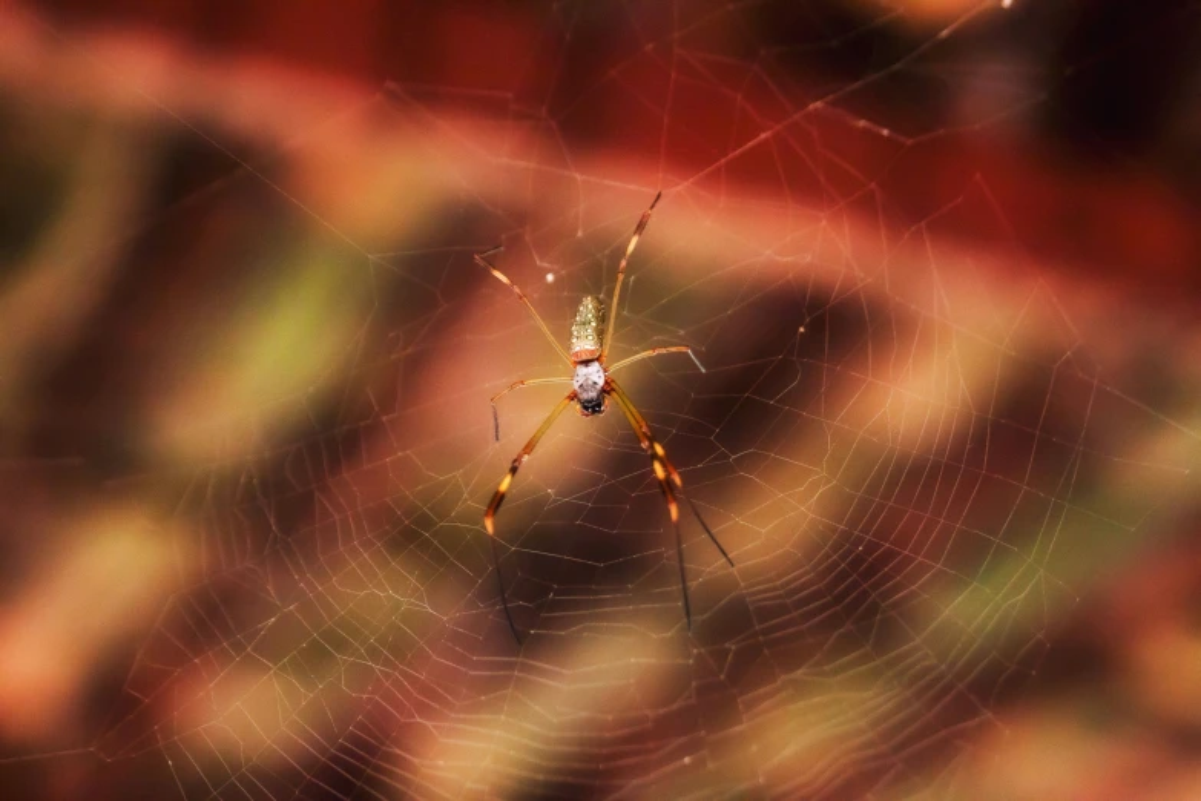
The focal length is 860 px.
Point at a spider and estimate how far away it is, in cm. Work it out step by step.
Location: (592, 404)
Endpoints: (657, 195), (690, 628)
Size in pixels = sqrt((690 - 657)^2 + (628 - 195)^2) = 434 px
Actual size: about 9.0 cm
Depth = focal length * actual size / size in pixels = 860 * 9.0 / 434 = 17.8 cm
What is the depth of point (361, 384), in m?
0.172
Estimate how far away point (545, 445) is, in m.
0.188
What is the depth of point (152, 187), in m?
0.146
